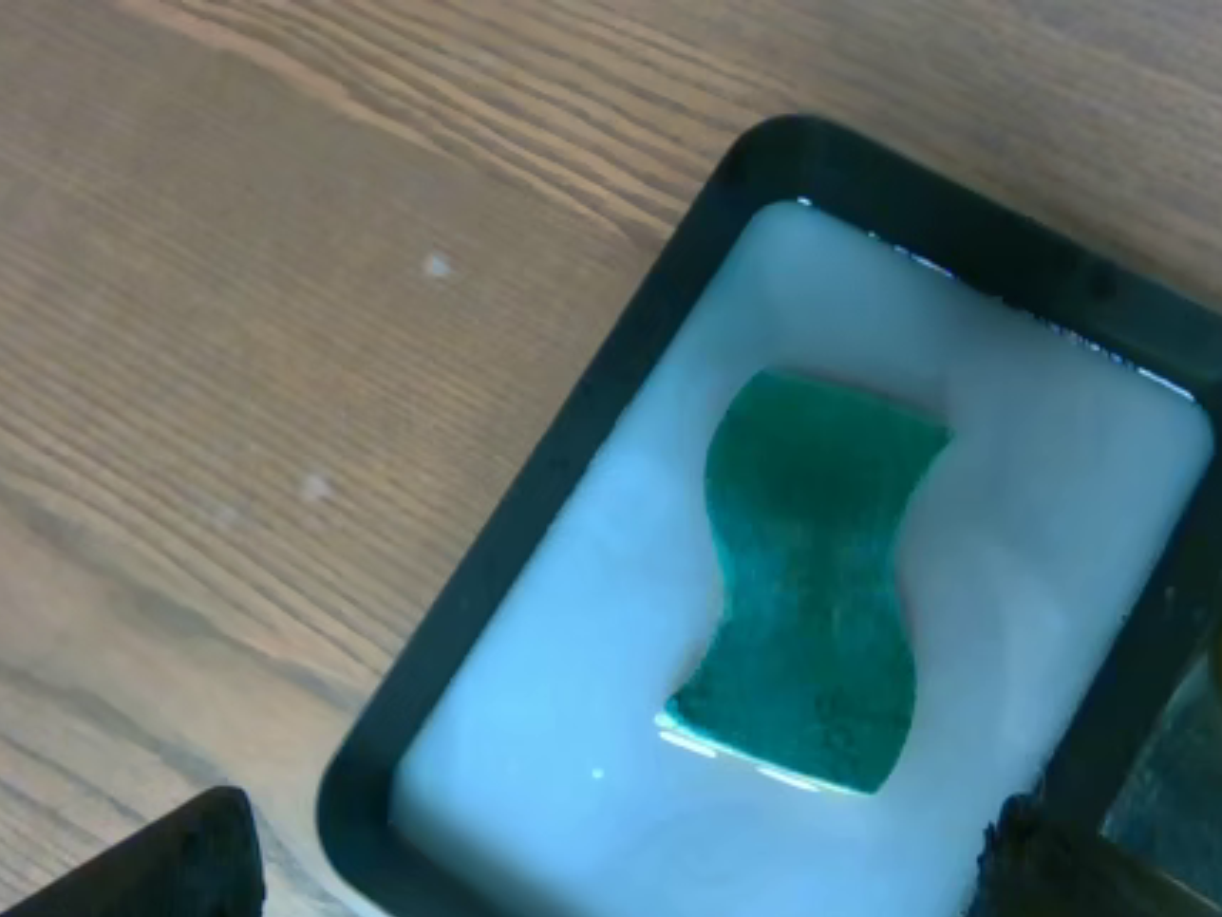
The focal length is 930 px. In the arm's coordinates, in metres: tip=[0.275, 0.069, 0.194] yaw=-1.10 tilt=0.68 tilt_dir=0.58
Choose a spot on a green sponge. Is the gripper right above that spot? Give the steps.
Green sponge: at (796, 696)
Where the gripper would land: (670, 759)
Error right in the picture: about 0.037 m
Error up in the picture: about 0.019 m
Picture right, in the arm's axes = (cos(yaw), sin(yaw)) = (cos(-1.10), sin(-1.10)) = (0.454, -0.891)
Picture up, in the arm's axes = (-sin(yaw), cos(yaw)) = (0.891, 0.454)
Move = error right * picture right + error up * picture up = 0.037 * (0.454, -0.891) + 0.019 * (0.891, 0.454) = (0.034, -0.024) m
New position = tip + move = (0.275, 0.069) + (0.034, -0.024) = (0.309, 0.045) m
Distance to move = sqrt(0.034^2 + (-0.024)^2) = 0.042 m
Lined up (within 0.02 m)? 0.042 >= 0.02, so no
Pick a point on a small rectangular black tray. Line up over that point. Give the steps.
Small rectangular black tray: at (801, 158)
Where the gripper would land: (670, 759)
Error right in the picture: about 0.042 m
Error up in the picture: about 0.189 m
Picture right, in the arm's axes = (cos(yaw), sin(yaw)) = (cos(-1.10), sin(-1.10)) = (0.454, -0.891)
Picture up, in the arm's axes = (-sin(yaw), cos(yaw)) = (0.891, 0.454)
Move = error right * picture right + error up * picture up = 0.042 * (0.454, -0.891) + 0.189 * (0.891, 0.454) = (0.187, 0.048) m
New position = tip + move = (0.275, 0.069) + (0.187, 0.048) = (0.462, 0.117) m
Distance to move = sqrt(0.187^2 + 0.048^2) = 0.193 m
Lined up already (within 0.02 m)? 0.193 >= 0.02, so no
